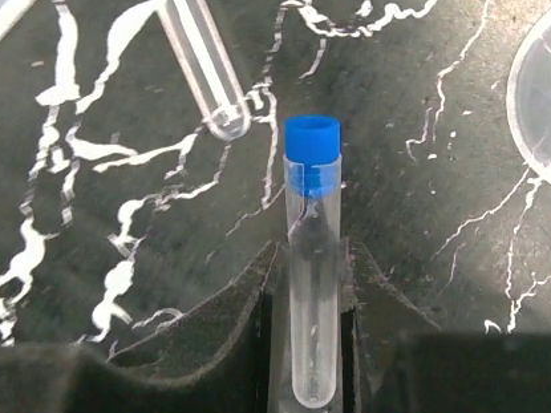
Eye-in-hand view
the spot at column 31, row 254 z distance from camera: 0.215 m
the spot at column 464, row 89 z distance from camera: 0.165 m
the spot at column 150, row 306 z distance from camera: 0.212 m
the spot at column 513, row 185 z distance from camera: 0.171 m
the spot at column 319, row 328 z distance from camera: 0.153 m
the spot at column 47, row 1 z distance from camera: 0.185 m
